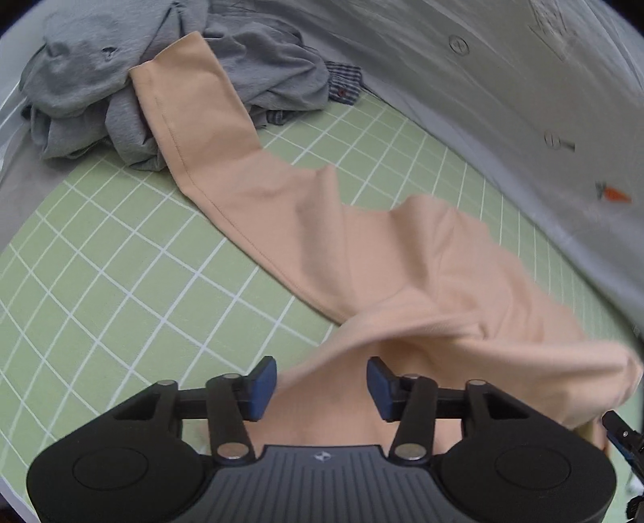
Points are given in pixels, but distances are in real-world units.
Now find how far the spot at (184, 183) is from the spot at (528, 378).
About 33.4cm.
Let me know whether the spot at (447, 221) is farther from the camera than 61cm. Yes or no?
No.
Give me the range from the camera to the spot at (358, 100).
About 38.8cm.
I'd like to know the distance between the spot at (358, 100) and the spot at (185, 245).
About 34.4cm.
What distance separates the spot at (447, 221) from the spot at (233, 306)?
About 22.0cm.
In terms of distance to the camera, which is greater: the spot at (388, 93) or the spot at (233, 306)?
The spot at (388, 93).
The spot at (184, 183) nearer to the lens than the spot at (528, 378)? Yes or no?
No.
